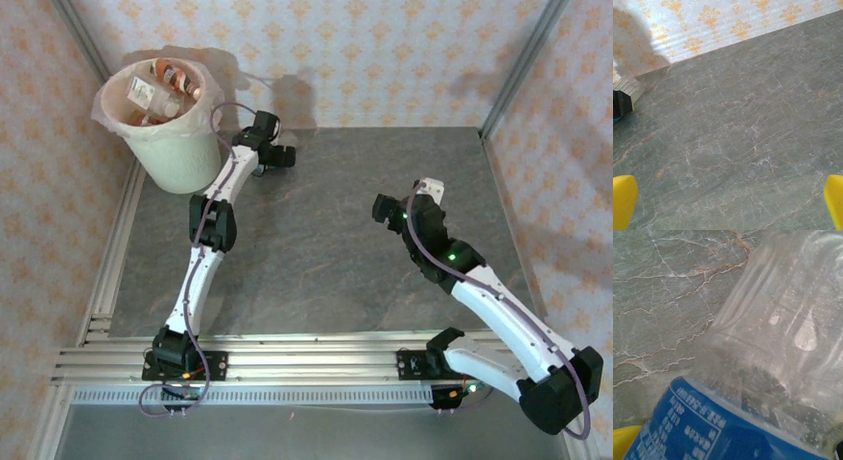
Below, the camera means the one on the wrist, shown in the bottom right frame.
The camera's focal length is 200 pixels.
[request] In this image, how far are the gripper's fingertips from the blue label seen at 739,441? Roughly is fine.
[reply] Around 0.04 meters to the blue label seen at 739,441.
